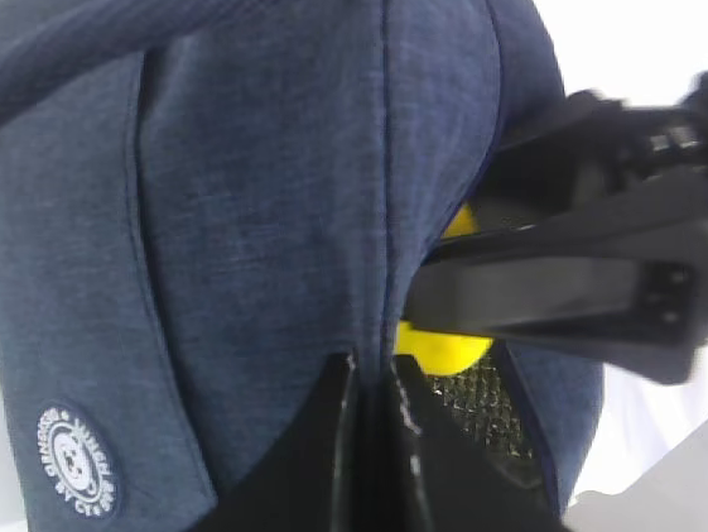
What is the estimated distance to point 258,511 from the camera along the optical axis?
0.075 metres

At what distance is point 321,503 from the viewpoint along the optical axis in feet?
0.258

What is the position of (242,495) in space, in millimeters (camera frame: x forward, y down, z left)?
(79, 28, 14)

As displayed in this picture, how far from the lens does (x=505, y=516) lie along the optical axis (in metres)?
0.074

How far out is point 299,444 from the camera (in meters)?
0.092

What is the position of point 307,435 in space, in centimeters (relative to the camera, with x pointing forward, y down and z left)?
(9.4, 2.5, 0.7)

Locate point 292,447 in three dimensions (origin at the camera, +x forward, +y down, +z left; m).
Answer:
(0.091, 0.026, 0.009)

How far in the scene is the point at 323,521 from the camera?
0.243ft

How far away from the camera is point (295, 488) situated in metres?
0.080

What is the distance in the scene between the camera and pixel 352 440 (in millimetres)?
97

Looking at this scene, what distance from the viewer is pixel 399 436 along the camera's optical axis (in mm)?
94

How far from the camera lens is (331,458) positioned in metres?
0.087
